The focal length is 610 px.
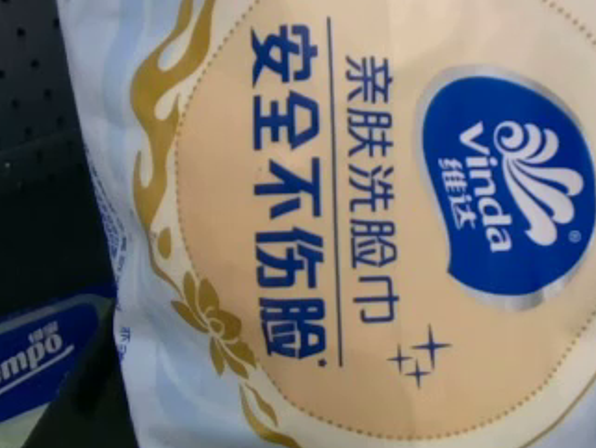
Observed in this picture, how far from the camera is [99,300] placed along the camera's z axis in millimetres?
336

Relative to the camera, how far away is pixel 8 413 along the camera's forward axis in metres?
0.29

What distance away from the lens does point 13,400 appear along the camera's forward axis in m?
0.29

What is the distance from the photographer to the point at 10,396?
295 millimetres

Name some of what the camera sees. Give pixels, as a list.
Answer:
- pack [390, 227]
